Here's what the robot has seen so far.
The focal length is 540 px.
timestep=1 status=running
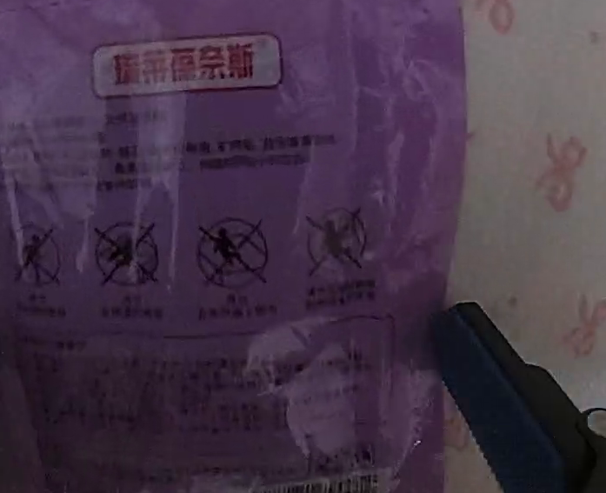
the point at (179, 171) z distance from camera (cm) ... 9.2
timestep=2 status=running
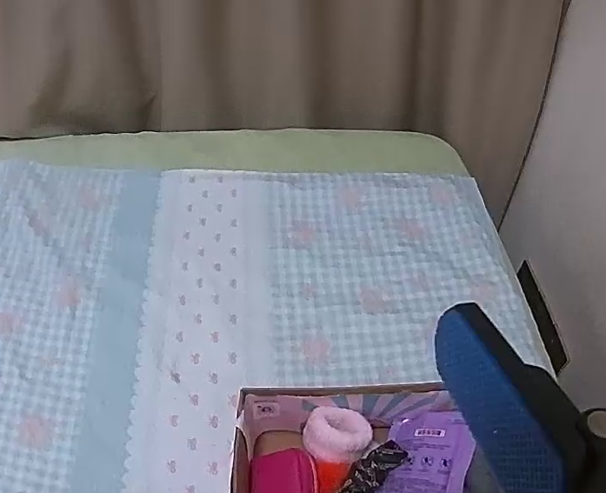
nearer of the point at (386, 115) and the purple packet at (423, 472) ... purple packet at (423, 472)
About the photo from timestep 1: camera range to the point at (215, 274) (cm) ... 9.7
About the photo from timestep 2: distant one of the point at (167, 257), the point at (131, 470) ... point at (167, 257)
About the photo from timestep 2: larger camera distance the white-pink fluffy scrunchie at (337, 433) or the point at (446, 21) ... point at (446, 21)
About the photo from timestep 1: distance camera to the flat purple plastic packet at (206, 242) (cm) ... 9.6
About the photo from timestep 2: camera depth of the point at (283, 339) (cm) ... 68.4
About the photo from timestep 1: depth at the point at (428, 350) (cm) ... 10.6
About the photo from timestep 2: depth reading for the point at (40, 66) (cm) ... 83.8
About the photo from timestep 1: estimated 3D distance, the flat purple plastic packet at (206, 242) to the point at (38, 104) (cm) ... 4.0
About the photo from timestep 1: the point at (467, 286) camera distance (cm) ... 10.2
